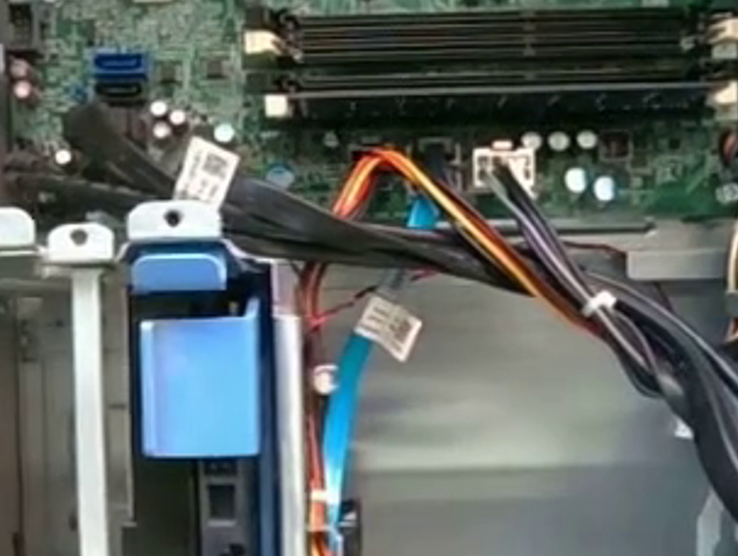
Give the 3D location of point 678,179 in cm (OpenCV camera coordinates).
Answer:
(10.4, -3.3, 33.2)

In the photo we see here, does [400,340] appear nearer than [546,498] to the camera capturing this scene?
Yes

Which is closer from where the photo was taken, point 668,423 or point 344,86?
point 344,86

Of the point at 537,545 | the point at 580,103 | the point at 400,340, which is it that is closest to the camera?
the point at 400,340

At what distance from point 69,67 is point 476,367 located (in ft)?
0.57

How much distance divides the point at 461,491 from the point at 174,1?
0.20 meters

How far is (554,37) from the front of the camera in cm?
32.5

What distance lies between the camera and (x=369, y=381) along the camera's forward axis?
34.0 centimetres

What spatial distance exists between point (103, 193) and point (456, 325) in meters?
0.14

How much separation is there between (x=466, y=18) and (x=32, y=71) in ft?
0.47

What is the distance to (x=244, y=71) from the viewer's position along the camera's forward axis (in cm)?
32.7

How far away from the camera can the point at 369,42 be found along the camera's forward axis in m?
0.32

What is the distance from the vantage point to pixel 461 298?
34.3 cm

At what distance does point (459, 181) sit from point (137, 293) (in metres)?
0.16

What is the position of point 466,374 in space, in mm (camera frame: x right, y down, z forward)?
(34, 34, 342)

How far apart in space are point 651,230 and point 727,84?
5.5 centimetres

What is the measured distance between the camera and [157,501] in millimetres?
184

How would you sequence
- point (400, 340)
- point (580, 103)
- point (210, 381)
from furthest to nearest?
point (580, 103) > point (400, 340) > point (210, 381)

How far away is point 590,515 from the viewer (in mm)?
341

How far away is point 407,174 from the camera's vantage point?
289mm

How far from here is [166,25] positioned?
1.072 ft

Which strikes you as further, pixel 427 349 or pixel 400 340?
pixel 427 349

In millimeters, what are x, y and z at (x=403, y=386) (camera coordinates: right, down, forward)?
(12, 39, 341)
